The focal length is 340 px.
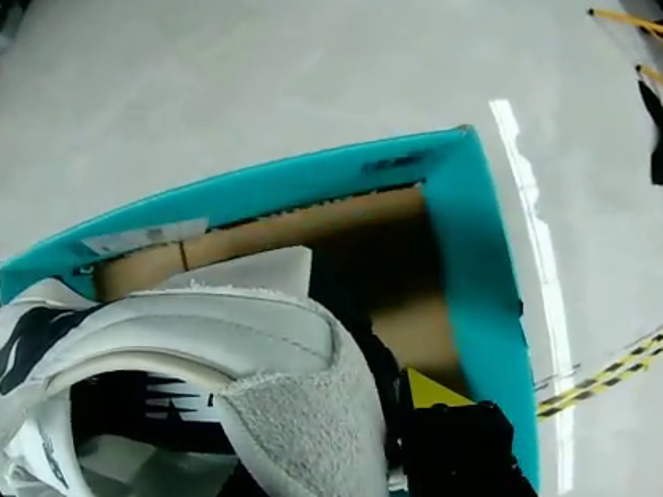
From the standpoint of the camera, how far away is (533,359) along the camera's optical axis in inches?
40.84

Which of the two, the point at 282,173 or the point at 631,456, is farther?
the point at 631,456

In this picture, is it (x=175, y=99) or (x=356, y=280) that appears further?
(x=175, y=99)

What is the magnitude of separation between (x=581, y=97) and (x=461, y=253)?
1.43m

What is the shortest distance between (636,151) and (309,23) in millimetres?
1570

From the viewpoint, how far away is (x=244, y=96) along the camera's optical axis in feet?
3.77

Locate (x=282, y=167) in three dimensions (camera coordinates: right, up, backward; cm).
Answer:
(-2.8, 4.5, -18.2)

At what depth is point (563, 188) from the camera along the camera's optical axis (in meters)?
1.05

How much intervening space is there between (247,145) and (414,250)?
981 millimetres

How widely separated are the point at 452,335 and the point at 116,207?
53.07 inches

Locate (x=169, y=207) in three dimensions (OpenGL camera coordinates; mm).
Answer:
(-107, 27, -202)

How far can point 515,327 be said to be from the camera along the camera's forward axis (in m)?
0.17

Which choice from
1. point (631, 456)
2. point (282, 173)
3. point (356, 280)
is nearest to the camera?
point (282, 173)

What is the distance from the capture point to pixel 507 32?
1.09m

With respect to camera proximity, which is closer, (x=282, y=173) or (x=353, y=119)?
(x=282, y=173)

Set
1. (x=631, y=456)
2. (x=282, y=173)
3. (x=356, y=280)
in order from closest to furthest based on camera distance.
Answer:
1. (x=282, y=173)
2. (x=356, y=280)
3. (x=631, y=456)

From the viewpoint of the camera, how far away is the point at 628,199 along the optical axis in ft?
3.35

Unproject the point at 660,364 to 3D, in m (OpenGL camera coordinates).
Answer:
(1.575, -0.581, -0.970)

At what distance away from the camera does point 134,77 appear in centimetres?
119.2

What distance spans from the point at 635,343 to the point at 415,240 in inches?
58.49

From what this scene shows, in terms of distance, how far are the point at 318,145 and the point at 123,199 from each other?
820 millimetres

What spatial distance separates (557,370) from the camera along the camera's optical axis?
3.363 feet

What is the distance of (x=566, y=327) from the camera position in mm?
1030
